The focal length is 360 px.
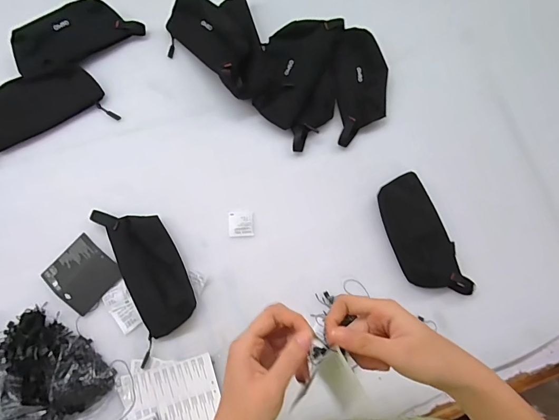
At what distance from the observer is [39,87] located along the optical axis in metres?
0.604

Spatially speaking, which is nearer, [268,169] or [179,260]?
[179,260]

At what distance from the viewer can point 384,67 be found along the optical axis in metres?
0.640

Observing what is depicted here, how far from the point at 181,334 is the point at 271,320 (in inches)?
11.12

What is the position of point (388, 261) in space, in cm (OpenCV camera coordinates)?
(17.9, 8.5, 59.0)

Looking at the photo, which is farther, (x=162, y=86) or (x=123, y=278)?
(x=162, y=86)

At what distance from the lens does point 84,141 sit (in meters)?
0.616

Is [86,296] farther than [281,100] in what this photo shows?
No

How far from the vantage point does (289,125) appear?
2.015ft

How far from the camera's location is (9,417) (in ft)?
1.514

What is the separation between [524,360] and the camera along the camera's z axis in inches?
22.72

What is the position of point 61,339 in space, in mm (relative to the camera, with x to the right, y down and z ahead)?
(-316, 187, 518)

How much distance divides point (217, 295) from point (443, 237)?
14.86 inches

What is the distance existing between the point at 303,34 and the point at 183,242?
0.407 m

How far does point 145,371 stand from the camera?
0.531 m

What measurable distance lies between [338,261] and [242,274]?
158 mm

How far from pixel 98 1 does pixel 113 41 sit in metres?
0.068

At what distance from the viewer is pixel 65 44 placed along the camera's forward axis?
614 mm

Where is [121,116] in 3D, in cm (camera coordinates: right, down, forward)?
(-27.8, -16.4, 62.7)

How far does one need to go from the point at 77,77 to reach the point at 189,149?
22.7 centimetres

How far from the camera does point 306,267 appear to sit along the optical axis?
1.929ft
